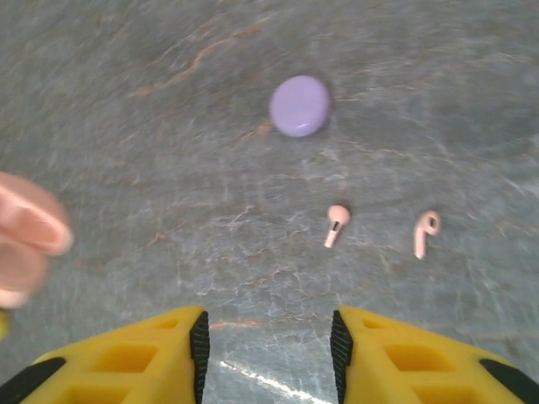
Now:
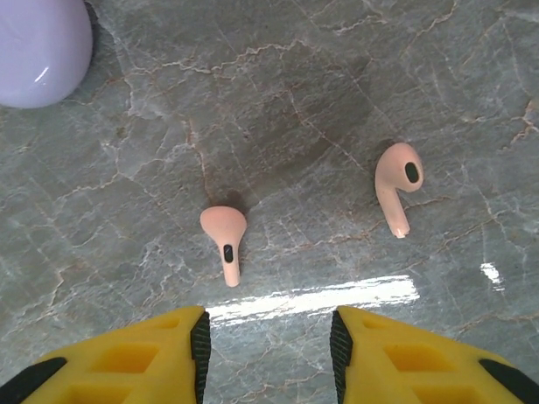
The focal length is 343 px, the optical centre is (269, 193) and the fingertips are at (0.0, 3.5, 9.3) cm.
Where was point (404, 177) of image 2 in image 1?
[428, 223]
